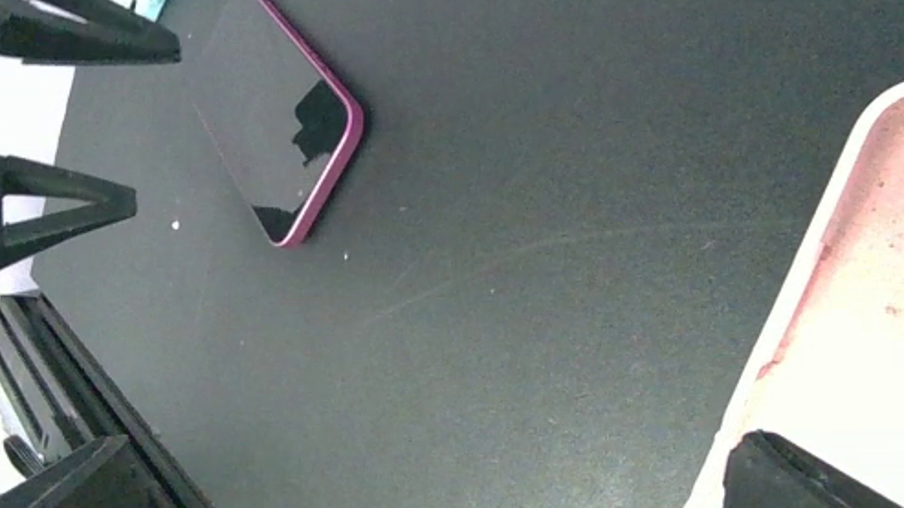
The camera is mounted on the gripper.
Question: What is the projected distance from the fingertips to the phone at pixel column 281, row 120 along the approach direction? Reply in plain English.
Answer: The fingertips would draw level with the phone at pixel column 281, row 120 after a forward move of 0.233 m.

Question: Which way to the phone at pixel column 281, row 120 from the tool tip, left or right? Reply in plain English.
Answer: In the photo, the phone at pixel column 281, row 120 is found to the left of the gripper.

